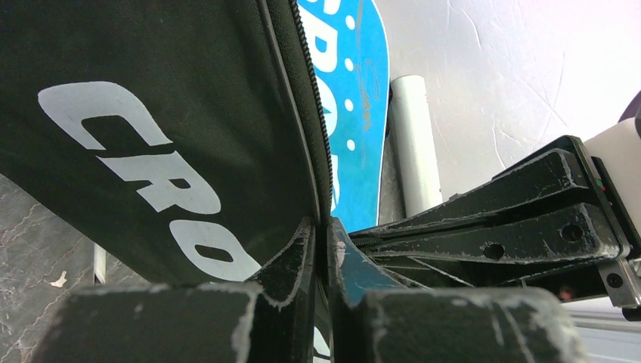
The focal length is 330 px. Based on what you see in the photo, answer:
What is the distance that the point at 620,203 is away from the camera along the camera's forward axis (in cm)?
14.3

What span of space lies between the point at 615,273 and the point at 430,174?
0.44 metres

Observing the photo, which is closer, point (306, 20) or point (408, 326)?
point (408, 326)

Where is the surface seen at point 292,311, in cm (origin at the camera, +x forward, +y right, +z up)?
(4.2, -0.4, -1.7)

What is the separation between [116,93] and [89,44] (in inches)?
0.79

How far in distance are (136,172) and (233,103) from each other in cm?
8.8

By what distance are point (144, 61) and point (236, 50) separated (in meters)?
0.04

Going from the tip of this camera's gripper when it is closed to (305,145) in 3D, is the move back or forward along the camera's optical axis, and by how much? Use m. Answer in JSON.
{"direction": "back", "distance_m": 0.040}

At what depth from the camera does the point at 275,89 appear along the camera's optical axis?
0.10 metres

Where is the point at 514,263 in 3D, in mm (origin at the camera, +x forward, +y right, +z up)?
(153, 89, -38)

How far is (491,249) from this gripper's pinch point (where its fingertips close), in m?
0.09

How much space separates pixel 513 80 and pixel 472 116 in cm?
9.4

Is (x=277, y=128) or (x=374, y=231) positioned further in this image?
(x=374, y=231)

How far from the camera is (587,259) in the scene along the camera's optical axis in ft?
0.45

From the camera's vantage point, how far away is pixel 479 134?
2.177 ft

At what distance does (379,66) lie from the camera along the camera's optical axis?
55.4cm

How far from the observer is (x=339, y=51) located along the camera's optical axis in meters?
0.48

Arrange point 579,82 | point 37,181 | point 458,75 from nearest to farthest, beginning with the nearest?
point 37,181 < point 579,82 < point 458,75

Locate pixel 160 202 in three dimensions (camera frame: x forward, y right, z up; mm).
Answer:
(184, -93, -11)

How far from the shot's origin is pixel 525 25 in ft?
1.77

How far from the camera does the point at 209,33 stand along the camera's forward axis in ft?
0.35

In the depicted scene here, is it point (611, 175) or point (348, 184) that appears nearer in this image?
point (611, 175)

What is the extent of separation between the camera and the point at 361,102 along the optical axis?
50.0 cm

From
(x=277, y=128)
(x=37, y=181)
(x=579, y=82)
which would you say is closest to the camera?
(x=277, y=128)

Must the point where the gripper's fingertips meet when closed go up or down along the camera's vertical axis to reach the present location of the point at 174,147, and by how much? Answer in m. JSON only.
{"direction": "up", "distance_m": 0.035}

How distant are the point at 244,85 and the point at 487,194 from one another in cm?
13.1

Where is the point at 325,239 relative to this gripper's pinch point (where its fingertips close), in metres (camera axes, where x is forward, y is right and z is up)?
(-0.031, 0.002, -0.002)
